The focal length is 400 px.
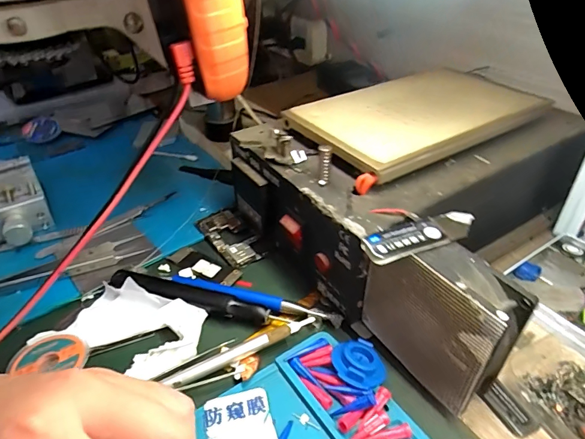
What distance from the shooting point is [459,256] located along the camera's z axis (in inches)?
8.15

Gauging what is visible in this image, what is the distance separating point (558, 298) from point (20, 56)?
435 mm

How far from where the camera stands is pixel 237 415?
22.9 cm

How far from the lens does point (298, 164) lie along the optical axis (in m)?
0.28

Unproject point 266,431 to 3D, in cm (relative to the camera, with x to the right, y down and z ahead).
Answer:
(-1.4, 11.6, 22.2)

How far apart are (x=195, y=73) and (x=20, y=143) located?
36.8 cm

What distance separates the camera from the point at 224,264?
32.7 centimetres

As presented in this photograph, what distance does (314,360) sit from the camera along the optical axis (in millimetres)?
253

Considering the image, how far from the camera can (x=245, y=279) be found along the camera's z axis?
317 mm

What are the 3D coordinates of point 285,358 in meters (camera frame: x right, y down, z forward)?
(-0.004, 0.087, 0.253)

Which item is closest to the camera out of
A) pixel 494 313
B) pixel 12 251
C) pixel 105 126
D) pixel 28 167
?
pixel 494 313

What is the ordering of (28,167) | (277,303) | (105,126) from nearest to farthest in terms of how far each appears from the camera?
(277,303), (28,167), (105,126)

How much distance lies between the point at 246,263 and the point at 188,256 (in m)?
0.05

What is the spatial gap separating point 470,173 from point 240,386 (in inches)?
7.96

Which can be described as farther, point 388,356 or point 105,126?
point 105,126

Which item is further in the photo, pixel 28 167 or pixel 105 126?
pixel 105 126

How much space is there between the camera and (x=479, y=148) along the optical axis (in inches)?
11.45

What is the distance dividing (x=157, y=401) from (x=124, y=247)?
7.85 inches

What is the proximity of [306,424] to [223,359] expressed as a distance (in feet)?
0.21

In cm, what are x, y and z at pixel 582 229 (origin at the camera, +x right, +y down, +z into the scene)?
(23.5, 0.8, 32.8)

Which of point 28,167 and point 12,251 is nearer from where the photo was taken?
point 12,251

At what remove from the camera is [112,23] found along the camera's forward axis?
33.0 centimetres

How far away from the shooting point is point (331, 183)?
26.3 centimetres
